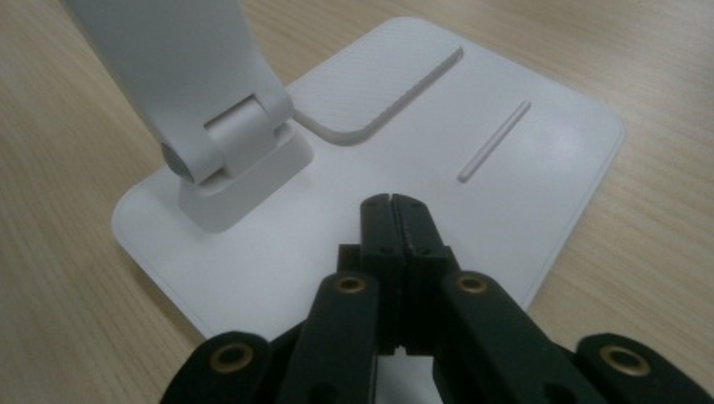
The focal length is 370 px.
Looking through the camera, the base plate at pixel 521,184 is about 131 mm away.
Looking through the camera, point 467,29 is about 219 mm away.
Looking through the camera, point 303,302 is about 105 mm away.
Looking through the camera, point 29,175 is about 152 mm away.
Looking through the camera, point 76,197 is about 145 mm away.
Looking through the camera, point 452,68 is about 166 mm away.
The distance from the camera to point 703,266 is 128 mm.
